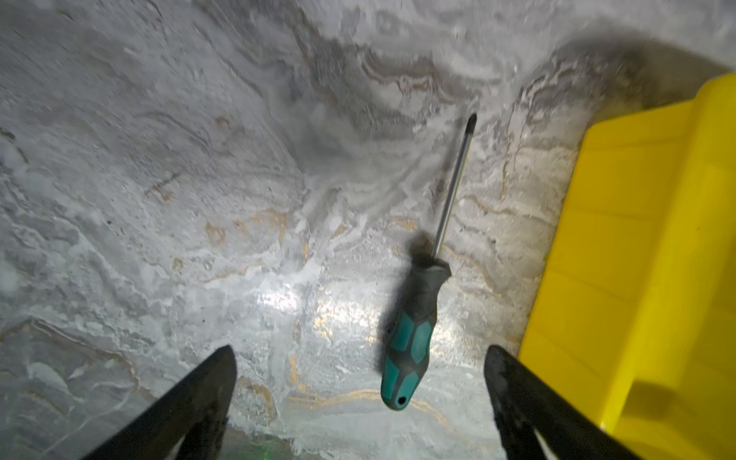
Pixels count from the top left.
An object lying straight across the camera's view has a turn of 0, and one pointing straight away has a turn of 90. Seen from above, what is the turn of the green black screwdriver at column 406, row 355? 74 deg
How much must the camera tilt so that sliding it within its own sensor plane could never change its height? 12 deg
